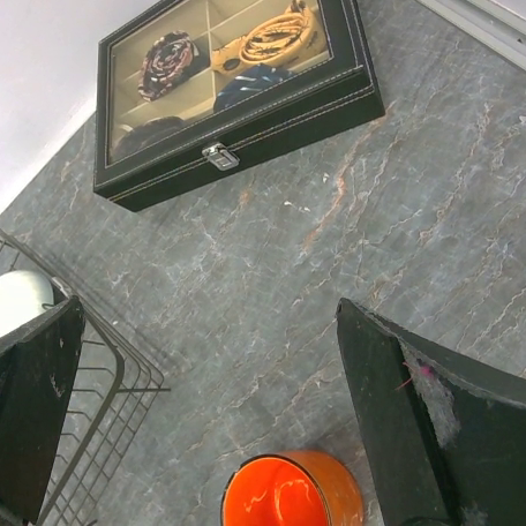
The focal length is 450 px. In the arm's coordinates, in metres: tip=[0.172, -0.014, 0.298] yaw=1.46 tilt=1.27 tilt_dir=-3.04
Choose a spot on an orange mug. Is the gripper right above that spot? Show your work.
Orange mug: at (287, 488)
Spot straight below the gripper: (408, 370)
Offset right in the picture ≈ -0.095 m
Offset up in the picture ≈ -0.090 m
Picture right, in the arm's axes = (cos(yaw), sin(yaw)) = (cos(1.46), sin(1.46)) = (0.111, 0.994)
Picture up, in the arm's axes = (-sin(yaw), cos(yaw)) = (-0.994, 0.111)
Move = offset right × picture right + offset up × picture up = -0.095 × (0.111, 0.994) + (-0.090) × (-0.994, 0.111) = (0.079, -0.104) m
Goal = tip + move = (0.172, -0.014) + (0.079, -0.104) = (0.251, -0.118) m
Distance to move = √(0.079² + (-0.104)²) = 0.131 m
Lined up (within 0.02 m)? 0.131 ≥ 0.02, so no
